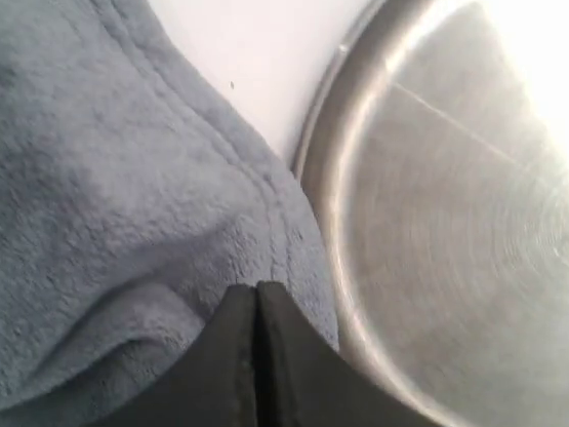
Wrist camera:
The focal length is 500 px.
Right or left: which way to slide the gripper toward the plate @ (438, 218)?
right
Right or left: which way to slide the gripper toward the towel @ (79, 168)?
left
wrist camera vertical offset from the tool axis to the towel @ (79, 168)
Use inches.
up: 1.3
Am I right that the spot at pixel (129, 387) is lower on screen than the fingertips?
yes
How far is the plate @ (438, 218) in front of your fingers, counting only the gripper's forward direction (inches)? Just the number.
3.8
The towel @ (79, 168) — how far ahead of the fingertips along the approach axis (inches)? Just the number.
1.2
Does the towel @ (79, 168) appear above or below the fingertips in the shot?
above
